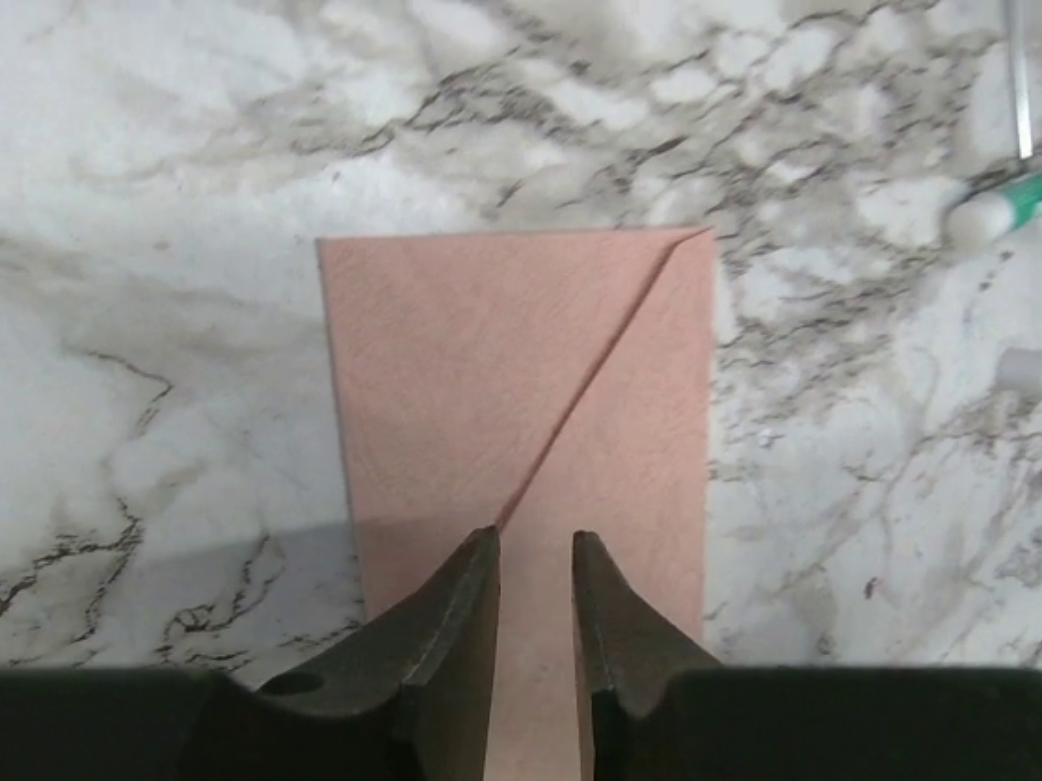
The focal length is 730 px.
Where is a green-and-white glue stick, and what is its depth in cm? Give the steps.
Location: (990, 214)
Edge pixels: (1001, 185), (1022, 225)
Span in pixels = √((1022 − 1001)² + (225 − 185)²) = 45 px
Actual span ≈ 1.7 cm
Distance from the camera = focal length × actual span / span in pixels = 730 × 1.7 / 45 = 27.6 cm
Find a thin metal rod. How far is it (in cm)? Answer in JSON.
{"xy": [1022, 73], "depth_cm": 29.4}
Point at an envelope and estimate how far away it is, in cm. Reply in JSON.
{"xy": [521, 376], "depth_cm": 17.9}
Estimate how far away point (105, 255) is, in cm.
12.5
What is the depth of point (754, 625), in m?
0.259
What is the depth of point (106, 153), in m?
0.122
